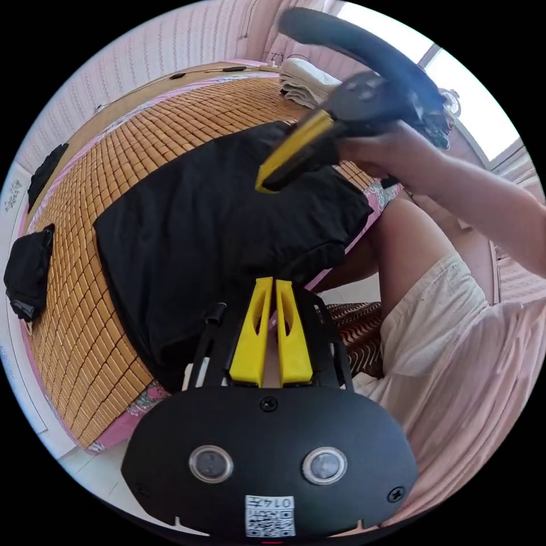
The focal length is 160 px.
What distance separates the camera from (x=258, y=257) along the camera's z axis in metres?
0.259

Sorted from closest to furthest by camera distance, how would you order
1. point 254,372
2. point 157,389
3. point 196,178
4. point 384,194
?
point 254,372 < point 157,389 < point 196,178 < point 384,194

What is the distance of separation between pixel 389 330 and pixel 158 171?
60.5 cm

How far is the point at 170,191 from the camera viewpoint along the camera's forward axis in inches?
9.93

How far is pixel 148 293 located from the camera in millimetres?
213

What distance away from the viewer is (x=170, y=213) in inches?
9.63

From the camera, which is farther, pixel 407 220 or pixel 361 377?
pixel 407 220

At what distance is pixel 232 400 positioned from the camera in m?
0.046

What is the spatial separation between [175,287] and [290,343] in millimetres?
226

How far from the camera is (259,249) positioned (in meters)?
0.261

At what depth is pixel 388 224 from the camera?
1.146 ft

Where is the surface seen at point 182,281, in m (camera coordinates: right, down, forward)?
(-0.146, 0.007, 0.230)

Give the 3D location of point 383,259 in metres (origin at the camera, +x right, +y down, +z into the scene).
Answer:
(0.273, -0.047, 0.346)

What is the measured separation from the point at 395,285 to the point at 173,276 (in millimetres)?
430

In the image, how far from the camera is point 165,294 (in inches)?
8.65

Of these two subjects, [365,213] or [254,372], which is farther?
[365,213]

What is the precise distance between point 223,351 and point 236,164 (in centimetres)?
36.3

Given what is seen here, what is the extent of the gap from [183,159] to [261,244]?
286 millimetres

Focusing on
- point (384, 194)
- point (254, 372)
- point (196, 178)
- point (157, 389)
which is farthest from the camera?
point (384, 194)

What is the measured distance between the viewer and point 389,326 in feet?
0.861

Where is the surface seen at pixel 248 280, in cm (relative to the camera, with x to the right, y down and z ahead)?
(-4.2, 0.4, 24.8)

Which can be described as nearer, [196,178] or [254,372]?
[254,372]

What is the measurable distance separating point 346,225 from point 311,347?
1.013ft
